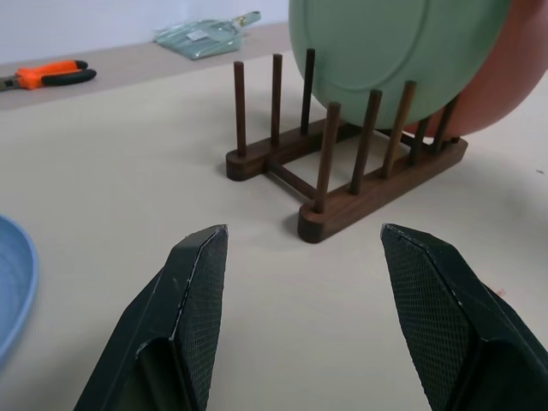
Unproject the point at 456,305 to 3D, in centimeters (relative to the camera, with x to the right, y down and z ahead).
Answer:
(3.5, 1.9, 6.4)

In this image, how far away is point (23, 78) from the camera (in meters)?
0.430

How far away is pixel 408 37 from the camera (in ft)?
0.719

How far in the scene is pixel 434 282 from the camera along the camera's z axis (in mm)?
71

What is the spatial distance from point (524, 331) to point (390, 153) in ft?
0.680

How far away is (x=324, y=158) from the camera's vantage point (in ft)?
0.695

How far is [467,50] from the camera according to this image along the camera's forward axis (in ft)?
0.670

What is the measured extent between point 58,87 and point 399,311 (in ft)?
1.680

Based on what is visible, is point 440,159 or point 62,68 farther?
point 62,68

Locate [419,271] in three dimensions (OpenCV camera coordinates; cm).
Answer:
(3.4, 1.5, 7.8)

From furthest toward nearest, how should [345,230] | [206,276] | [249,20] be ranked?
1. [249,20]
2. [345,230]
3. [206,276]

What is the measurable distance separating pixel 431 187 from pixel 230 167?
0.174m

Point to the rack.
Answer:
(342, 163)

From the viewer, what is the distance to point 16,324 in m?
0.159

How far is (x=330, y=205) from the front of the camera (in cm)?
23.8

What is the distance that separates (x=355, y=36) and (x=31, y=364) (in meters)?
0.281

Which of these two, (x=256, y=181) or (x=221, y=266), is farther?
(x=256, y=181)

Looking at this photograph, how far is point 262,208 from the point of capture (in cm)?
25.9
